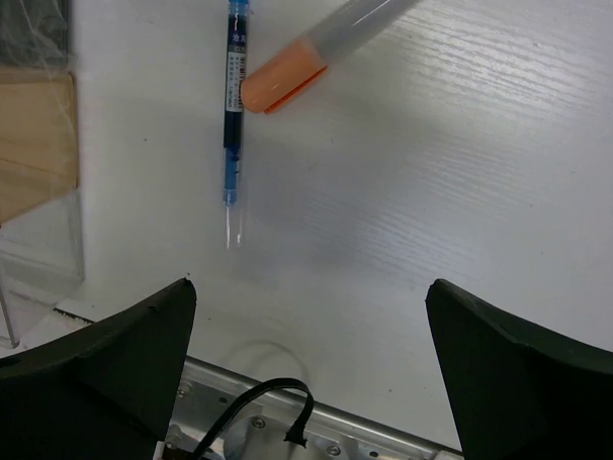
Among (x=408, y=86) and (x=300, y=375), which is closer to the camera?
(x=408, y=86)

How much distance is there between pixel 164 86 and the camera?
0.737 feet

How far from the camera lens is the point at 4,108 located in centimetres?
18.6

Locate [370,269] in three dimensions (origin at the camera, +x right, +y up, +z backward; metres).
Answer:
(0.040, -0.024, -0.246)

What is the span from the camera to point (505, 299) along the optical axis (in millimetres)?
237

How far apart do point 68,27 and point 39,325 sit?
222mm

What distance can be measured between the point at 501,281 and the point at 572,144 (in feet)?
0.279

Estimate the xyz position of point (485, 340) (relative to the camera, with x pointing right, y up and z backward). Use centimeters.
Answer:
(4.5, -2.8, -9.8)

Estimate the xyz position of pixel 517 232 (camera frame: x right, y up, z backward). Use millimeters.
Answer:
(119, -1, -220)

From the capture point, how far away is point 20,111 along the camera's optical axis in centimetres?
19.6

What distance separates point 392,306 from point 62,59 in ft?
0.776

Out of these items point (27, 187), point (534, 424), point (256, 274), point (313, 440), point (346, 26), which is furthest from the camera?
point (313, 440)

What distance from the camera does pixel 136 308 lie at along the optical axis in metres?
0.112

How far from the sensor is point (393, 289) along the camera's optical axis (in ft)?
0.815

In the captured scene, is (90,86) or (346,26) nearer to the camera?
(346,26)

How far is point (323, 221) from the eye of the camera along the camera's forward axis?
23.9 centimetres

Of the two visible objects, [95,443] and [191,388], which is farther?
[191,388]

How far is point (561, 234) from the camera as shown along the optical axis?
0.216m

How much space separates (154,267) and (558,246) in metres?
0.254

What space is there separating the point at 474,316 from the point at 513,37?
0.150 meters

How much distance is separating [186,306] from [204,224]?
12.2cm

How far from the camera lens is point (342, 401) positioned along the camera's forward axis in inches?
11.53

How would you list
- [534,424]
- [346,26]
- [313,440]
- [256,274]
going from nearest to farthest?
[534,424]
[346,26]
[256,274]
[313,440]
